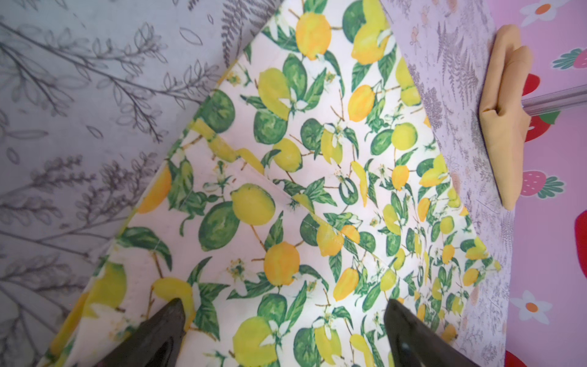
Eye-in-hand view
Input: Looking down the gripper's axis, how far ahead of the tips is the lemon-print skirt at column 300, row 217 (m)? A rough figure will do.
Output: 0.05 m
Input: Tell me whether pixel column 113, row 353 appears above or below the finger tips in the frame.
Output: Below
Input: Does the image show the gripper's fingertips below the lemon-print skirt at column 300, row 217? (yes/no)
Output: Yes
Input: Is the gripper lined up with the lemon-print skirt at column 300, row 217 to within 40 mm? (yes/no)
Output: Yes
